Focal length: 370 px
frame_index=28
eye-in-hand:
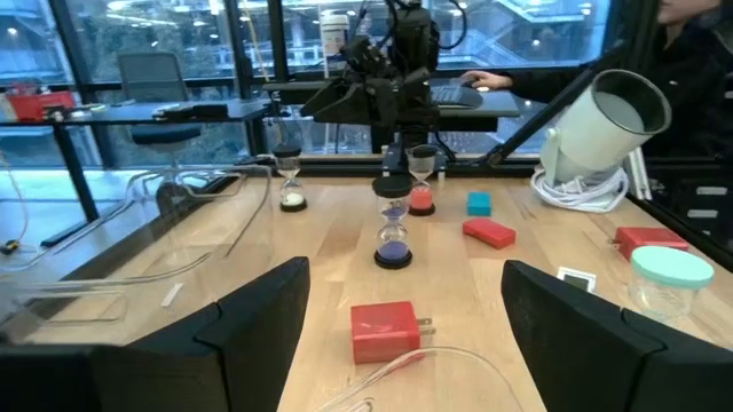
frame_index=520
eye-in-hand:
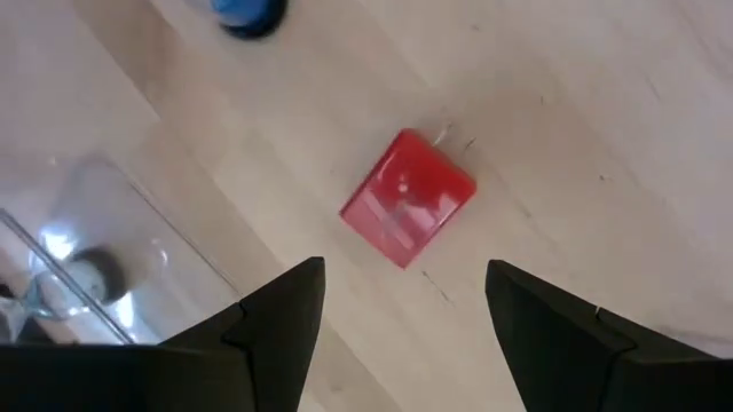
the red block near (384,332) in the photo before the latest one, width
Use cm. 5.4
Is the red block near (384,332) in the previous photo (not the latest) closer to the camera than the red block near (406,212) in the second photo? no
